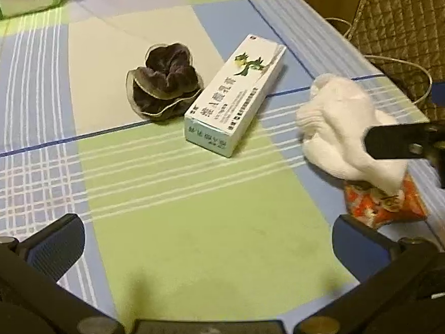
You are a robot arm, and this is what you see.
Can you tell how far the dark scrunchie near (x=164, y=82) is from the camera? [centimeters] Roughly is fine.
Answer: 29 cm
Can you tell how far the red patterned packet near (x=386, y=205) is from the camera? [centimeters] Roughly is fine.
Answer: 24 cm
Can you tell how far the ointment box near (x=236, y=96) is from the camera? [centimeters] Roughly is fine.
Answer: 29 cm
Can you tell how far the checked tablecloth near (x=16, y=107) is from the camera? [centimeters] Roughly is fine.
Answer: 30 cm
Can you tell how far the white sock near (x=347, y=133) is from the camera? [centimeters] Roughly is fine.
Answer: 25 cm
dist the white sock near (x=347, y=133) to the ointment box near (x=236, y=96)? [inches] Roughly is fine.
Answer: 4 in
